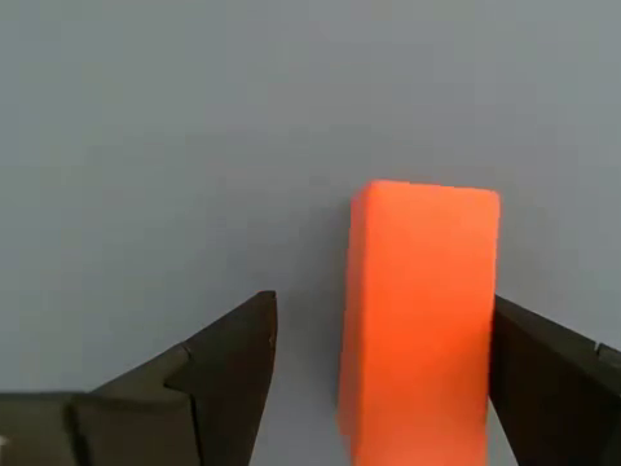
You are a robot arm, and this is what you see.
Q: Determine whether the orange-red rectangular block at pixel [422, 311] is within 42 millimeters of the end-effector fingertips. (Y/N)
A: Y
